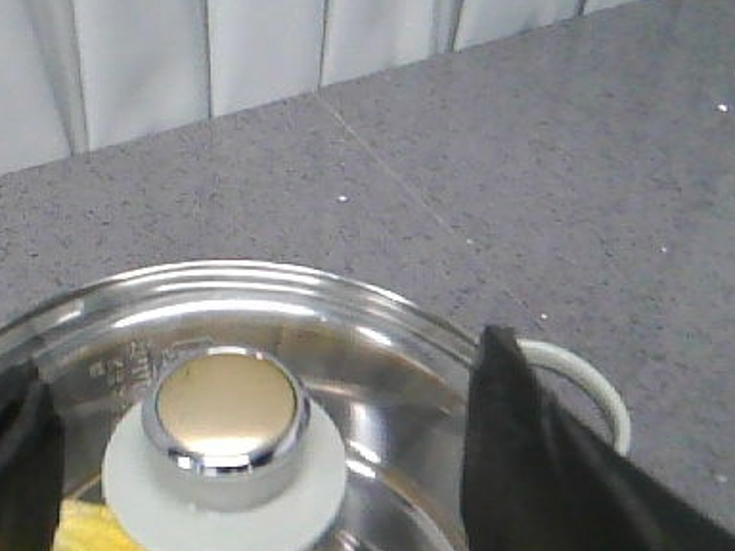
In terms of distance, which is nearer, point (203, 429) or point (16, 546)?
point (16, 546)

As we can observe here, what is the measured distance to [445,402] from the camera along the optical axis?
0.353 m

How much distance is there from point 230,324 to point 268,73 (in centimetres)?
36.3

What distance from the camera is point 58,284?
0.548 metres

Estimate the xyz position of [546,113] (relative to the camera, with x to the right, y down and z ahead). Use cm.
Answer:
(13.4, -12.2, 71.8)

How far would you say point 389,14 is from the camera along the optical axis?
0.717m

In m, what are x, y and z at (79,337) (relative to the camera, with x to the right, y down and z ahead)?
(-0.109, 0.024, 0.349)

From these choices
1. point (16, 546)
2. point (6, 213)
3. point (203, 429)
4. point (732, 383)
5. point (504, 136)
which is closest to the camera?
point (16, 546)

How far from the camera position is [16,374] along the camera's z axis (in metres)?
0.106

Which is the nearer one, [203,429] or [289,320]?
[203,429]

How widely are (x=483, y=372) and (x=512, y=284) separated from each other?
0.467 metres

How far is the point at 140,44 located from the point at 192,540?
1.456ft

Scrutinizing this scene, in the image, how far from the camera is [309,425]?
0.276 metres

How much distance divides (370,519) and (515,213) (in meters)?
0.318

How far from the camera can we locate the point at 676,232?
0.625 metres

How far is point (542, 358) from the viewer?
0.370 m

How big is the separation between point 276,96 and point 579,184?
232 mm

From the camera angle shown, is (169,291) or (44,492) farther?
(169,291)

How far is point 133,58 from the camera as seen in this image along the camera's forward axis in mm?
619

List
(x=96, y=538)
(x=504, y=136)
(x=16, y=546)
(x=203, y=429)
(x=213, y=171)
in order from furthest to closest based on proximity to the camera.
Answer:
(x=504, y=136) → (x=213, y=171) → (x=96, y=538) → (x=203, y=429) → (x=16, y=546)

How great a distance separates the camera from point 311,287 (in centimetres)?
36.8

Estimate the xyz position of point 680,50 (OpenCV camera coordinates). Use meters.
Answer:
(0.258, -0.187, 0.801)

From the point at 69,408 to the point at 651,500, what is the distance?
0.299 m
